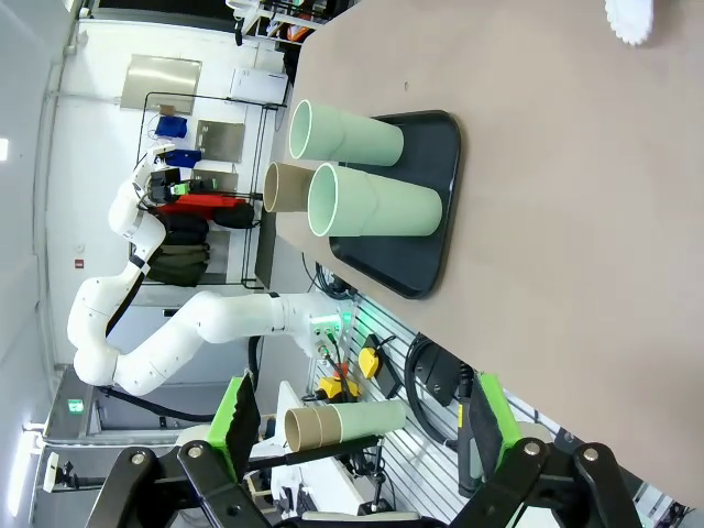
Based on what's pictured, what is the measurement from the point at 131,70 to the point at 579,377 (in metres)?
4.518

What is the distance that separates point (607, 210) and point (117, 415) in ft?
17.904

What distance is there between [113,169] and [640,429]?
4.524 m

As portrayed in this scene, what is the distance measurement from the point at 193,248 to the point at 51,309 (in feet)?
6.671

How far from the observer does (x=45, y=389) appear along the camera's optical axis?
3.599m

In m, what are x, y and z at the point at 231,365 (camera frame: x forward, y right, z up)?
(4.234, -1.388, -0.971)

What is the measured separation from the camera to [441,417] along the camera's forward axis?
0.717 m

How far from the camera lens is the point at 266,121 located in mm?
4046

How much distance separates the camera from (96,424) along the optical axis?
3884mm

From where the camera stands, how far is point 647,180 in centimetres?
26.8

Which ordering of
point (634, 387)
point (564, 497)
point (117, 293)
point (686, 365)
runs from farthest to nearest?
point (117, 293), point (634, 387), point (686, 365), point (564, 497)

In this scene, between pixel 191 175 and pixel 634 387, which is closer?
pixel 634 387

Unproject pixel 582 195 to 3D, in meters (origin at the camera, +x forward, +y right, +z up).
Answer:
(0.329, 0.215, 0.080)

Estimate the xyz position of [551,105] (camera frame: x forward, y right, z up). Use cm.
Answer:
(35.2, 20.4, 18.1)

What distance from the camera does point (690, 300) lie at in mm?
235

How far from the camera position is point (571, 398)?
0.334m

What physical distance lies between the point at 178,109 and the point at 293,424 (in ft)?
12.953

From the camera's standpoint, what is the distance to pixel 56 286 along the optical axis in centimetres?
365.0

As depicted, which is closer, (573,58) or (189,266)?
(573,58)

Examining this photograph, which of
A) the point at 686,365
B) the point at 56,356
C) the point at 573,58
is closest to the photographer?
the point at 686,365

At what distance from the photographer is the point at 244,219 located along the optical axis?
400.2cm

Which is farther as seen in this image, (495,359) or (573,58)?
(495,359)

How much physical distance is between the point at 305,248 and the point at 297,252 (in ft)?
8.068
